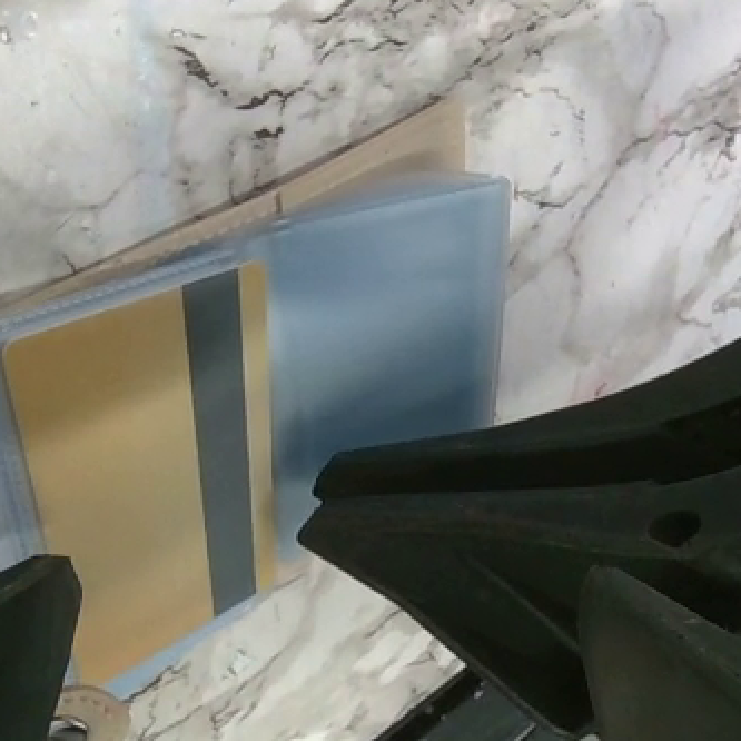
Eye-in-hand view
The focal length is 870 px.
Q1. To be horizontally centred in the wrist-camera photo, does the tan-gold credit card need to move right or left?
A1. Right

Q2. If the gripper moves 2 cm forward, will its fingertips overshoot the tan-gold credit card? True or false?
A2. False

